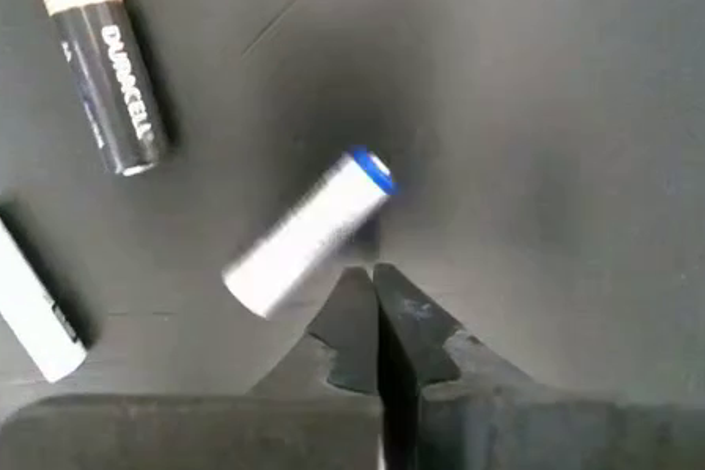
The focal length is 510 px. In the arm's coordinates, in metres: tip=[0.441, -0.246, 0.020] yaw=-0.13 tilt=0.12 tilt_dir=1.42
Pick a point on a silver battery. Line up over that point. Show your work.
Silver battery: at (307, 235)
Where the gripper would land: (352, 269)
Gap right in the picture ≈ -0.010 m
Gap up in the picture ≈ 0.010 m
Picture right, in the arm's axes = (cos(yaw), sin(yaw)) = (cos(-0.13), sin(-0.13)) = (0.992, -0.130)
Picture up, in the arm's axes = (-sin(yaw), cos(yaw)) = (0.130, 0.992)
Move = gap right × picture right + gap up × picture up = -0.010 × (0.992, -0.130) + 0.010 × (0.130, 0.992) = (-0.009, 0.011) m
Goal = tip + move = (0.441, -0.246) + (-0.009, 0.011) = (0.432, -0.235) m
Length of the move = √((-0.009)² + 0.011²) = 0.014 m
Lined up before moving (within 0.02 m)? 0.014 < 0.02, so yes
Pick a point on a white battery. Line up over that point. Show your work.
White battery: at (22, 293)
Where the gripper would land: (352, 269)
Gap right in the picture ≈ -0.075 m
Gap up in the picture ≈ -0.004 m
Picture right, in the arm's axes = (cos(yaw), sin(yaw)) = (cos(-0.13), sin(-0.13)) = (0.992, -0.130)
Picture up, in the arm's axes = (-sin(yaw), cos(yaw)) = (0.130, 0.992)
Move = gap right × picture right + gap up × picture up = -0.075 × (0.992, -0.130) + (-0.004) × (0.130, 0.992) = (-0.075, 0.006) m
Goal = tip + move = (0.441, -0.246) + (-0.075, 0.006) = (0.366, -0.240) m
Length of the move = √((-0.075)² + 0.006²) = 0.075 m
Lined up before moving (within 0.02 m)? 0.075 ≥ 0.02, so no
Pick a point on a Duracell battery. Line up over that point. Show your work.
Duracell battery: at (101, 51)
Where the gripper would land: (352, 269)
Gap right in the picture ≈ -0.051 m
Gap up in the picture ≈ 0.049 m
Picture right, in the arm's axes = (cos(yaw), sin(yaw)) = (cos(-0.13), sin(-0.13)) = (0.992, -0.130)
Picture up, in the arm's axes = (-sin(yaw), cos(yaw)) = (0.130, 0.992)
Move = gap right × picture right + gap up × picture up = -0.051 × (0.992, -0.130) + 0.049 × (0.130, 0.992) = (-0.044, 0.055) m
Goal = tip + move = (0.441, -0.246) + (-0.044, 0.055) = (0.397, -0.191) m
Length of the move = √((-0.044)² + 0.055²) = 0.070 m
Lined up before moving (within 0.02 m)? 0.070 ≥ 0.02, so no
